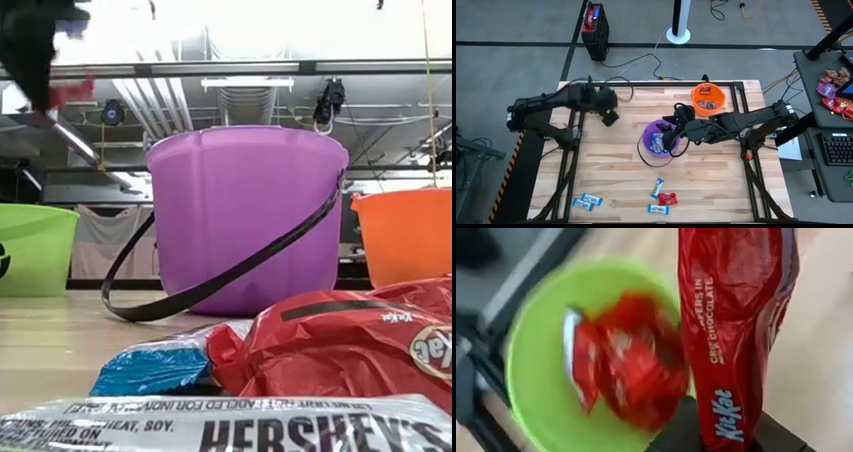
- Next, the distance between the red KitKat at (732,314) and the spot at pixel (509,405).
[A] 708 mm
[B] 378 mm
- B
- Tell me how far into the scene the spot at pixel (472,333) sits, measured from the camera.
[A] 273 mm
[B] 401 mm
- B
- Estimate the distance between the camera and the red KitKat at (732,314).
[A] 64 mm
[B] 130 mm
- A
- I need to know if the spot at pixel (509,405) is closer than 610 mm to the camera.
[A] Yes
[B] No
- A
